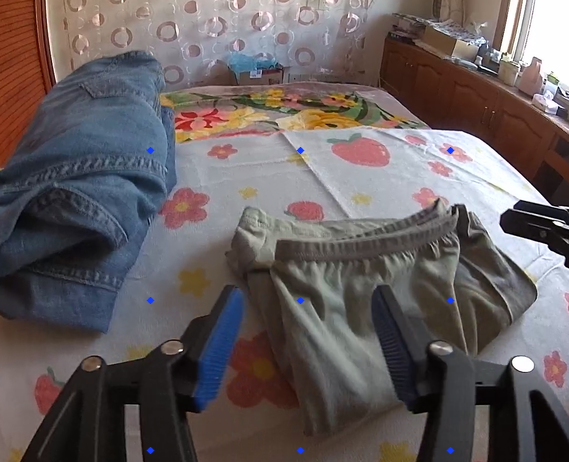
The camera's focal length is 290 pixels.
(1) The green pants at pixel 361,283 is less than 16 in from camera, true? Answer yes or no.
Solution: yes
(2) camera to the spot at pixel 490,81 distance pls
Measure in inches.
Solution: From where the picture was taken, the spot at pixel 490,81 is about 42.4 in away.
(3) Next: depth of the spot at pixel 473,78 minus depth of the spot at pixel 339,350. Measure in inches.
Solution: Seen from the camera, the spot at pixel 473,78 lies further off than the spot at pixel 339,350 by about 40.4 in.
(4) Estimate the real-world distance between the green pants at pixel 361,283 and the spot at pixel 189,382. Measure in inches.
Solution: The spot at pixel 189,382 lies at a distance from the green pants at pixel 361,283 of about 5.2 in.
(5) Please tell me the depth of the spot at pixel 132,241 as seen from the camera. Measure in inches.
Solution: The camera sees the spot at pixel 132,241 at a depth of 7.8 in.
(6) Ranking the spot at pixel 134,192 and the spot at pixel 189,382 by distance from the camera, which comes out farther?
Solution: For the spot at pixel 134,192 versus the spot at pixel 189,382, the deeper object is the spot at pixel 134,192.
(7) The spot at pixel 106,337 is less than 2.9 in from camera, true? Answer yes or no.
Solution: no
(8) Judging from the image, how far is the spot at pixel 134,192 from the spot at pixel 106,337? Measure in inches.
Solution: Measured in 3D, the distance from the spot at pixel 134,192 to the spot at pixel 106,337 is 4.1 in.
